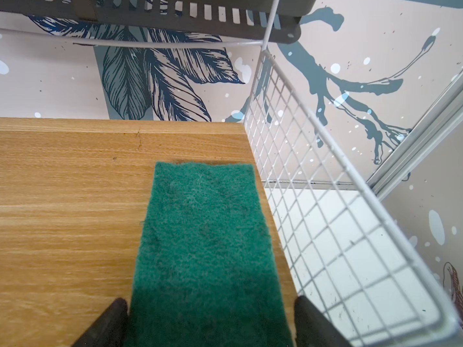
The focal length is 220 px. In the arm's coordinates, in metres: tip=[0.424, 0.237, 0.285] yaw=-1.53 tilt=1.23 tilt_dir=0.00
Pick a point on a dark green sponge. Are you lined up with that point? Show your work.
Dark green sponge: at (204, 233)
Going straight down, the gripper lands at: (207, 309)
Gap right in the picture: about -0.003 m
Gap up in the picture: about 0.035 m
Picture right, in the arm's axes = (cos(yaw), sin(yaw)) = (cos(-1.53), sin(-1.53)) = (0.041, -0.999)
Picture up, in the arm's axes = (-sin(yaw), cos(yaw)) = (0.999, 0.041)
Move = gap right * picture right + gap up * picture up = -0.003 * (0.041, -0.999) + 0.035 * (0.999, 0.041) = (0.035, 0.004) m
Goal = tip + move = (0.424, 0.237) + (0.035, 0.004) = (0.459, 0.241) m
Distance to move = sqrt(0.035^2 + 0.004^2) = 0.035 m
Lined up (within 0.02 m)? 0.035 >= 0.02, so no
